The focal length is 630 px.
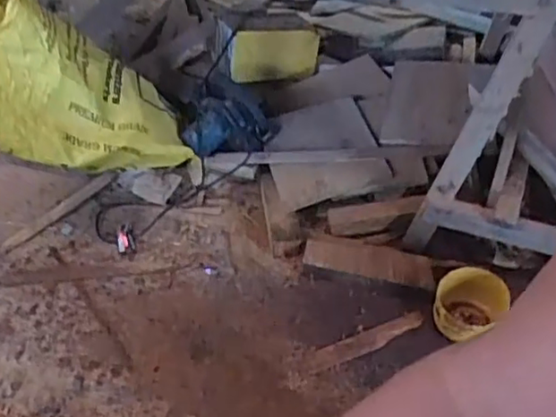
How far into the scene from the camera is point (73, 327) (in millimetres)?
1446

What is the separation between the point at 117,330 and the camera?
1463mm

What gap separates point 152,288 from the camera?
5.049ft

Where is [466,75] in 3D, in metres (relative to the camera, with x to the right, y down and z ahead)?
(0.582, -0.407, 1.961)

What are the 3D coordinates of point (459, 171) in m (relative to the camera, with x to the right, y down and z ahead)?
(0.406, -0.082, 1.408)

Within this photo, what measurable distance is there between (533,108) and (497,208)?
0.237m

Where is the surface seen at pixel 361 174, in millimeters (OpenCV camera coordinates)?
(216, -86, 1644)

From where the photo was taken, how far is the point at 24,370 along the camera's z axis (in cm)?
138.7

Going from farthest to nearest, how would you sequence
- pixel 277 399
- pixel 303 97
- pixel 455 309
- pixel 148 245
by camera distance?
pixel 303 97, pixel 148 245, pixel 455 309, pixel 277 399

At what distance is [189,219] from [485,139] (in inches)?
31.18

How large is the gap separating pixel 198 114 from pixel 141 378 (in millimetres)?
715

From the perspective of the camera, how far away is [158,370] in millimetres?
1386

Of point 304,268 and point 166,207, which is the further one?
point 166,207

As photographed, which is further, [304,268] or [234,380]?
[304,268]

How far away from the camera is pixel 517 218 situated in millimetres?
1472

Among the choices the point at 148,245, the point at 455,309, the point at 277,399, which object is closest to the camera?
the point at 277,399

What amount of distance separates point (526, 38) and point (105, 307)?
107.0 centimetres

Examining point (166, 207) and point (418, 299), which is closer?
point (418, 299)

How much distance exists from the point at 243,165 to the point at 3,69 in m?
0.628

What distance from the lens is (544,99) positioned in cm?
142.9

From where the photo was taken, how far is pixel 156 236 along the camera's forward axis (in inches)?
65.34

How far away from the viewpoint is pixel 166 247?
1.636 m

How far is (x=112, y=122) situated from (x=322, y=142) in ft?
1.824
